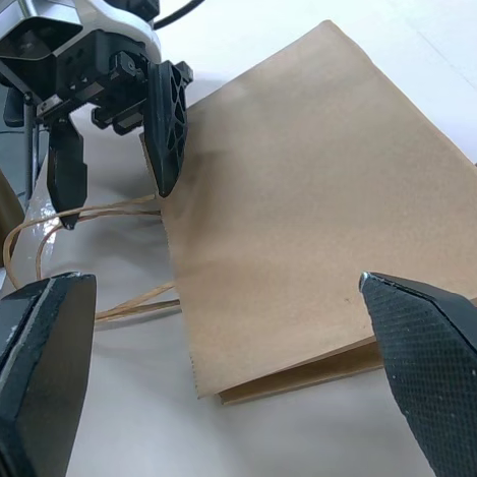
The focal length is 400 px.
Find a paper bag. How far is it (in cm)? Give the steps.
Position in the image: (318, 180)
Edges: (177, 287), (449, 142)
Apparent span = sqrt((449 - 177)^2 + (287 - 142)^2) = 308 px
True span: about 12.8 cm
Distance from the camera = focal length * true span / apparent span = 400 * 12.8 / 308 = 16.6 cm
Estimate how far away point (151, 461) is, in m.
0.165
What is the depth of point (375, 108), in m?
0.183
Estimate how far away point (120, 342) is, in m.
0.205
